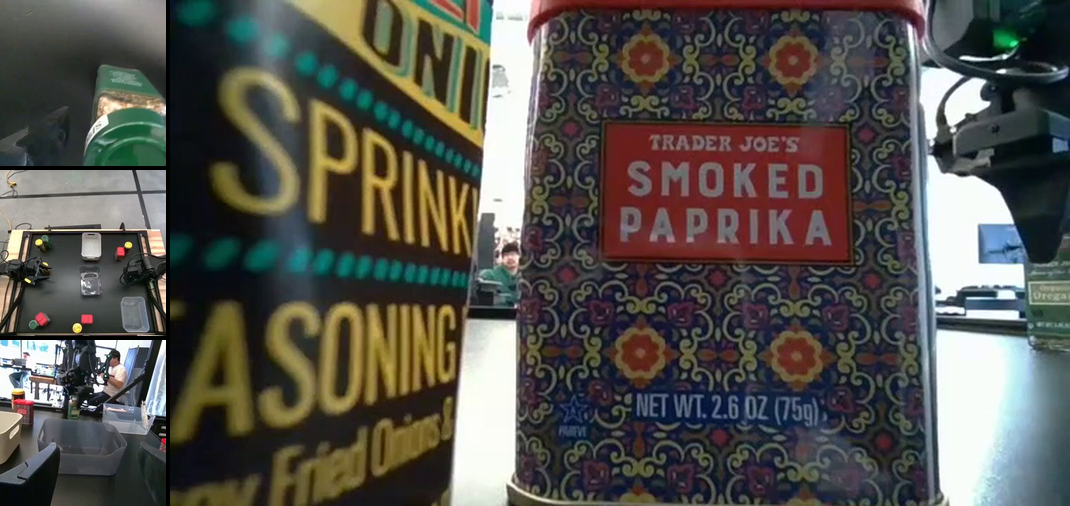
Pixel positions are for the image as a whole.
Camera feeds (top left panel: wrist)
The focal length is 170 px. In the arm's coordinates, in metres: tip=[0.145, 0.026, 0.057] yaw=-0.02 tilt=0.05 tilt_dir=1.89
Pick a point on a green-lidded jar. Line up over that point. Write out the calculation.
Green-lidded jar: pixel (132, 141)
Going straight down, the gripper lands at: (123, 113)
Error right in the picture ≈ 0.002 m
Error up in the picture ≈ 0.006 m, after correcting for the viewing angle (in raw pixels, the point is below the landing spot)
Picture right, in the arm's axes = (cos(yaw), sin(yaw)) = (cos(-0.02), sin(-0.02)) = (1.000, -0.020)
Picture up, in the arm's axes = (-sin(yaw), cos(yaw)) = (0.020, 1.000)
Move = error right × picture right + error up × picture up = 0.002 × (1.000, -0.020) + 0.006 × (0.020, 1.000) = (0.002, 0.006) m
Goal = tip + move = (0.145, 0.026) + (0.002, 0.006) = (0.147, 0.032) m
Length of the move = √(0.002² + 0.006²) = 0.006 m
Already lined up (within 0.02 m)? 0.006 < 0.02, so yes
